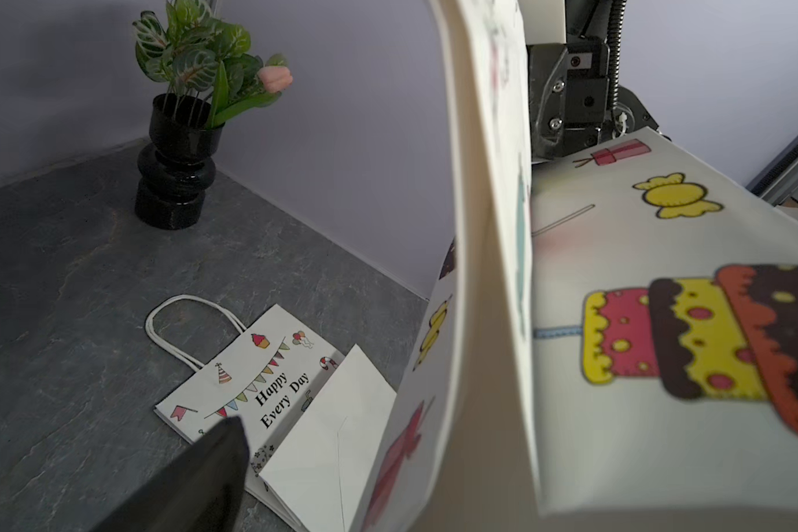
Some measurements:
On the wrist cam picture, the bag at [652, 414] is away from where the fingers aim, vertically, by 2.8 cm up.
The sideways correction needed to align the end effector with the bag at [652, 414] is 3.8 cm right.
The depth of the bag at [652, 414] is 6.8 cm.
